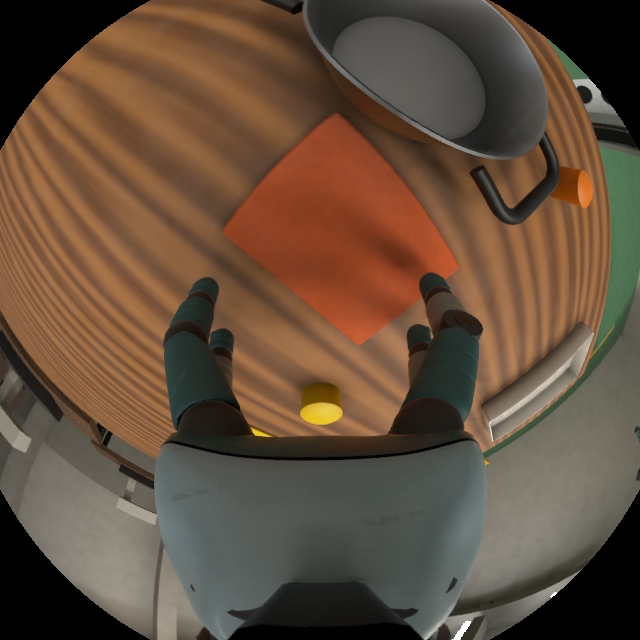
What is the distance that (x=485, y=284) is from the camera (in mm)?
143

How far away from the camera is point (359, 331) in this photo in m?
0.160

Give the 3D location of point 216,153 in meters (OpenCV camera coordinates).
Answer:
(-0.061, -0.099, 0.093)

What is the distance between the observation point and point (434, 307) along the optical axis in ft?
0.283

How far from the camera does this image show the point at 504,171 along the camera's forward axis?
0.090m

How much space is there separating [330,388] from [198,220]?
17.6 cm

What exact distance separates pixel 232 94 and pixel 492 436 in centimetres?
54.1

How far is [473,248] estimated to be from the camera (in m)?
0.127

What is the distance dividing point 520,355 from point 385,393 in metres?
0.195

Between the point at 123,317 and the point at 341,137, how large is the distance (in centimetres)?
24.0

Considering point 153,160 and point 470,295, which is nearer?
point 153,160

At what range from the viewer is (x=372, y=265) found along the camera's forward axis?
131mm

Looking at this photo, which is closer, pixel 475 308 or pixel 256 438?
pixel 256 438

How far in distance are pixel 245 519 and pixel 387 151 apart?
0.154m

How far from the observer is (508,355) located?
194mm

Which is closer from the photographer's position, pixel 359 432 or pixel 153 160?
pixel 153 160

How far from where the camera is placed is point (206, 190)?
10.5cm

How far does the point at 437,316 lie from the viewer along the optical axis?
81 millimetres

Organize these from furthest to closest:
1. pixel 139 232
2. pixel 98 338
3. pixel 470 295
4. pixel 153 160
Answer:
1. pixel 98 338
2. pixel 470 295
3. pixel 139 232
4. pixel 153 160

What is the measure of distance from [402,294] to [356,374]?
90mm

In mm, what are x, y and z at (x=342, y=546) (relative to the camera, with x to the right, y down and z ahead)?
(3, 30, 18)

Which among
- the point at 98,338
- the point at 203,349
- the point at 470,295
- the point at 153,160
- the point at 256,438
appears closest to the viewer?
the point at 256,438

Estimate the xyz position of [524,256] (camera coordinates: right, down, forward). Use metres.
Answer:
(0.179, -0.056, 0.126)
